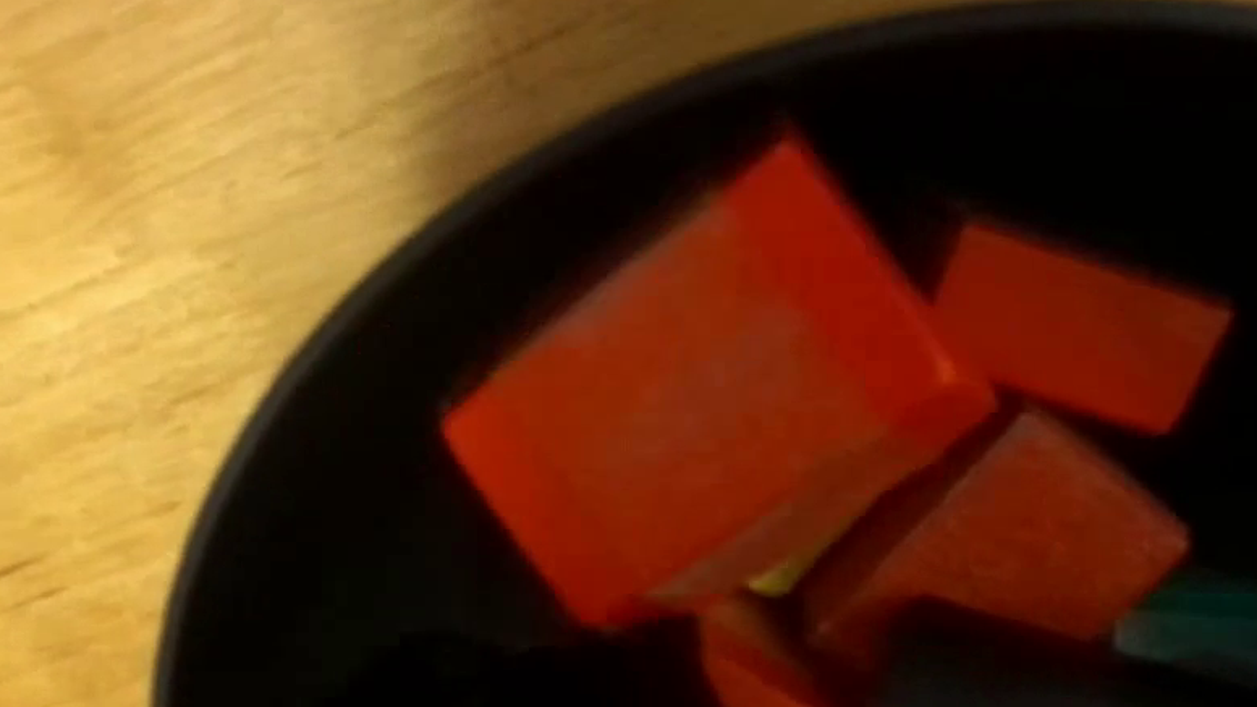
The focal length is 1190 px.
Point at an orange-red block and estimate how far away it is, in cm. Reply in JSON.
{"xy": [1076, 329], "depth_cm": 13.7}
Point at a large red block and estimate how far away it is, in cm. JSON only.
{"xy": [1032, 539], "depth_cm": 13.8}
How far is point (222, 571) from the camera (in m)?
0.131
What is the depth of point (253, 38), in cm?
16.1
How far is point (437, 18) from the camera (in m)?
0.158
